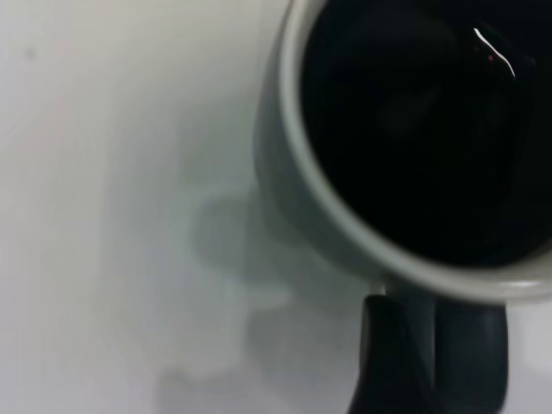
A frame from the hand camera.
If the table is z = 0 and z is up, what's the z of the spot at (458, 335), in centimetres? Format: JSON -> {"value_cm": 4.5}
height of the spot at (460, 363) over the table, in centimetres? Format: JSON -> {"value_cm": 4.6}
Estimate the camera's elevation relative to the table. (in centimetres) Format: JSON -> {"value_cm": 20.2}
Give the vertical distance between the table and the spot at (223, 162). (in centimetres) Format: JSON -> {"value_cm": 0.0}
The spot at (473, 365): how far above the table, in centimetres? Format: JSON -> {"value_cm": 4.6}
